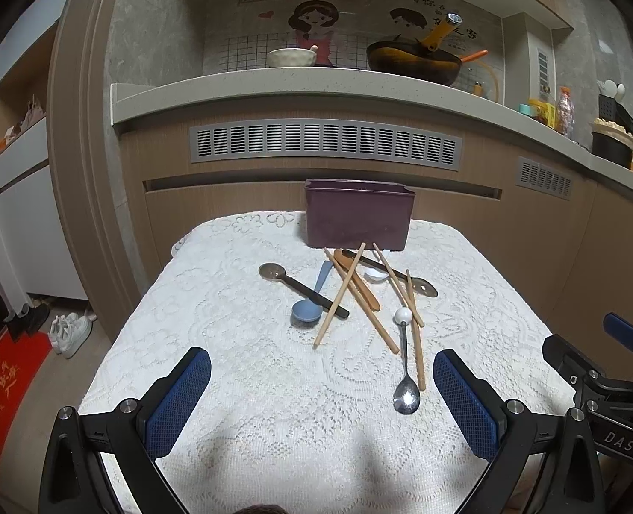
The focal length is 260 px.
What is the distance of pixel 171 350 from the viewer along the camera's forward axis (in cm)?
24.4

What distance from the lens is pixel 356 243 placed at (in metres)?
0.456

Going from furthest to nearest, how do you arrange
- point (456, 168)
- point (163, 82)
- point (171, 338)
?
point (163, 82) → point (456, 168) → point (171, 338)

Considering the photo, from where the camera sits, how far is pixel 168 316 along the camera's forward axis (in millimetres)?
293

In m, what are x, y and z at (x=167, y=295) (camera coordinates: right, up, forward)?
(-0.213, -0.053, 0.329)

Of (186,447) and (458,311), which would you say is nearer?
(186,447)

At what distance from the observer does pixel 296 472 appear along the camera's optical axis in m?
0.146

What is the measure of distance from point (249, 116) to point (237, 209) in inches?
8.10

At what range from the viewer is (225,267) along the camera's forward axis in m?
0.399

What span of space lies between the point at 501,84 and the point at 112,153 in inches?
59.56

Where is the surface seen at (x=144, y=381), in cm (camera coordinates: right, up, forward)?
(-17.6, -12.3, 20.3)

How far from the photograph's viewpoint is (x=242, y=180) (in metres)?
0.538

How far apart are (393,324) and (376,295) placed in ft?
0.188

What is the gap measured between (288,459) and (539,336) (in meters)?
0.349

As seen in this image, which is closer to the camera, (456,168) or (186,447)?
(186,447)

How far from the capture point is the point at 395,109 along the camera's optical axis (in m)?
0.464

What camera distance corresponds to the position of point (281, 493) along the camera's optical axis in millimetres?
130

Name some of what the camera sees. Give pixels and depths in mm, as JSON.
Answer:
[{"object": "purple bin", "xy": [359, 215], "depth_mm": 430}, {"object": "wok", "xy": [410, 61], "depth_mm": 542}, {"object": "bowl", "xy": [290, 57], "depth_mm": 460}, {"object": "orange-brown spoon", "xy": [359, 281], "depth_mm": 365}, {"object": "black-handled spoon", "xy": [303, 290], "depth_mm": 341}]
